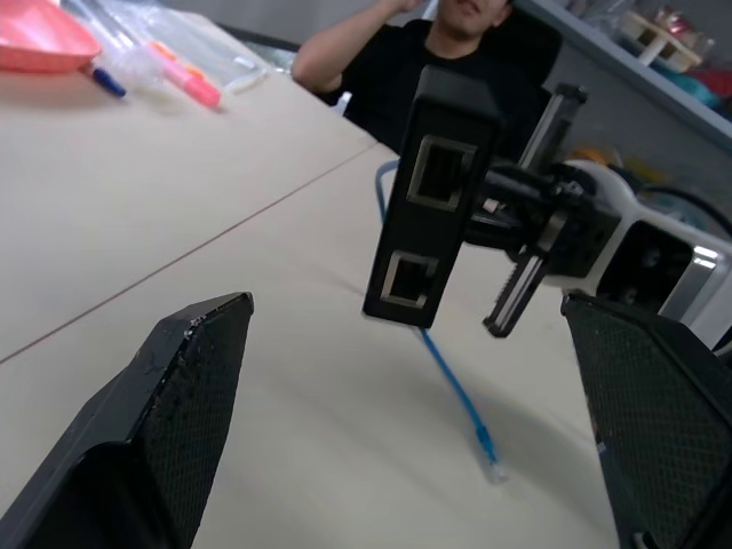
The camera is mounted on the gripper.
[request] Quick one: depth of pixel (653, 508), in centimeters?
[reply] It's 7.0 cm away.
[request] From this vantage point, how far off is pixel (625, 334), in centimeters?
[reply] I'd estimate 8.0 cm.
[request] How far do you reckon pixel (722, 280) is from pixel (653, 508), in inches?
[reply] Straight line: 5.0 in.
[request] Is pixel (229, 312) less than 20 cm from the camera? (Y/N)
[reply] Y.
